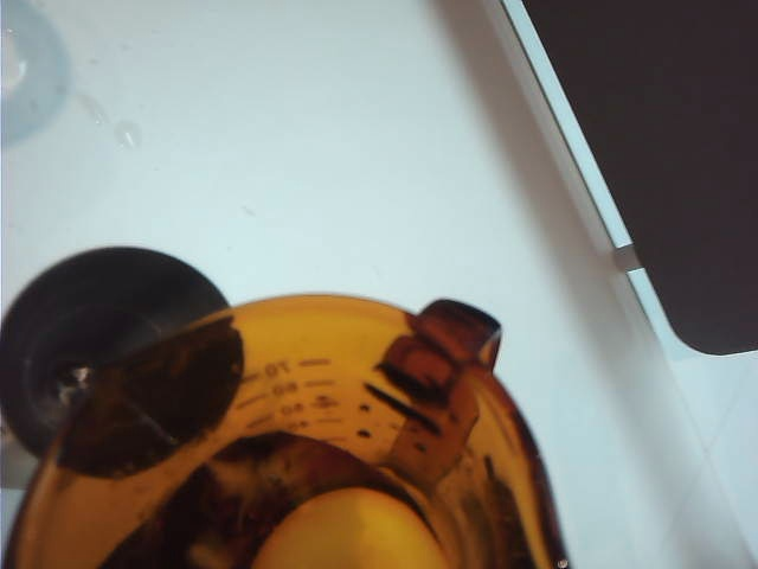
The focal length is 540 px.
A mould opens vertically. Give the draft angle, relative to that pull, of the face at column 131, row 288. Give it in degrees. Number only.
72
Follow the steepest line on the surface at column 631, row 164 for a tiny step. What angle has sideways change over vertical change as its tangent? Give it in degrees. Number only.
6
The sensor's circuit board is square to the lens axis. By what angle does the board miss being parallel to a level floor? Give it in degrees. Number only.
41
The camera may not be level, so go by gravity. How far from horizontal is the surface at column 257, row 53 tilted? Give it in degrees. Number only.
0
